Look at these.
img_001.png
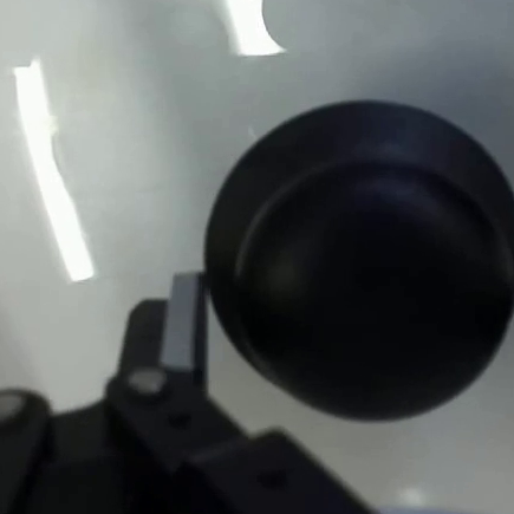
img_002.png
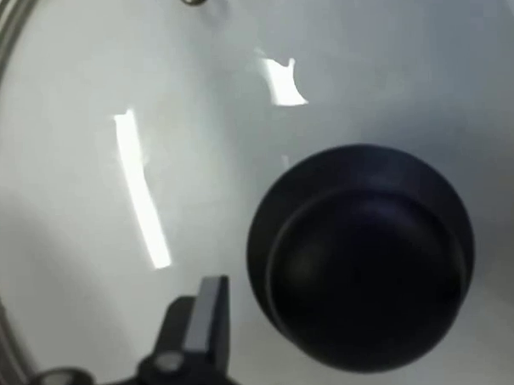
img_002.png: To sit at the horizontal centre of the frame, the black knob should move left.
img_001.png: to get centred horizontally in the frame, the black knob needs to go left.
